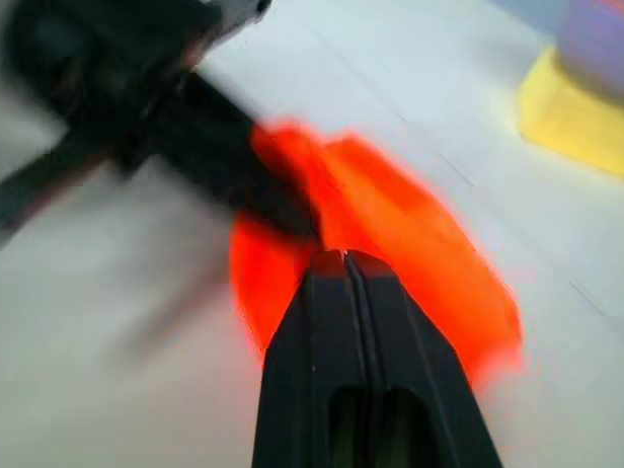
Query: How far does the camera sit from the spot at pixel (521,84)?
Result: 37.5 centimetres
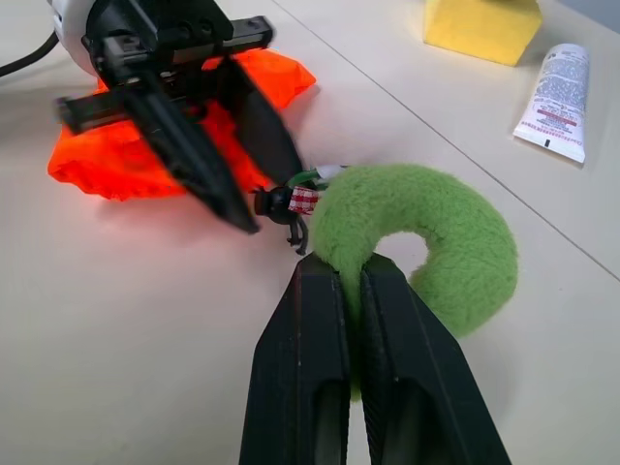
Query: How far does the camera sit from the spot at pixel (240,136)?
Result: 19.0 centimetres
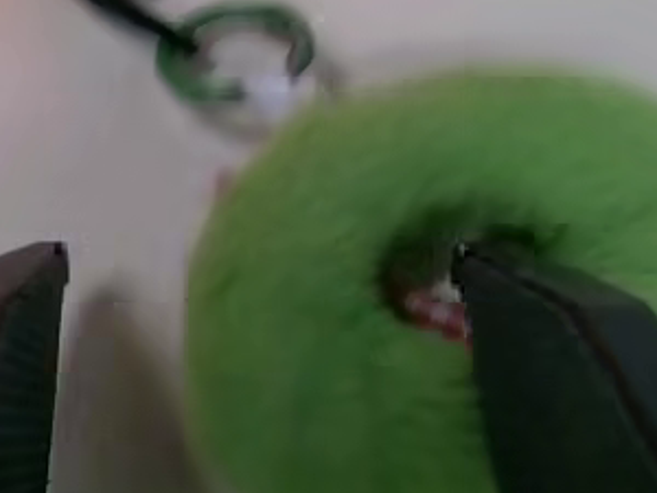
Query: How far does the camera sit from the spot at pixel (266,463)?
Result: 9.4 centimetres
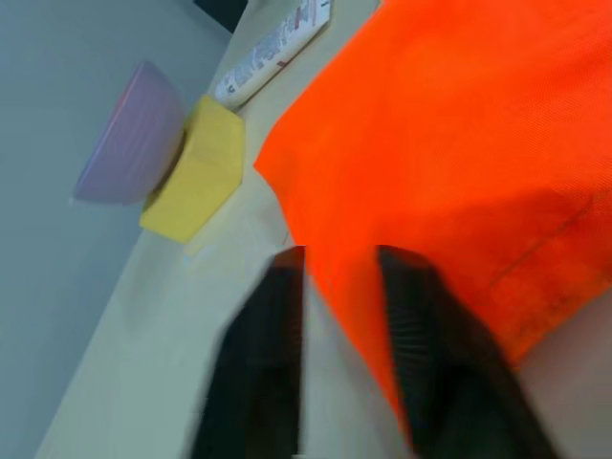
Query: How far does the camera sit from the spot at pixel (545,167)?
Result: 9.0 centimetres
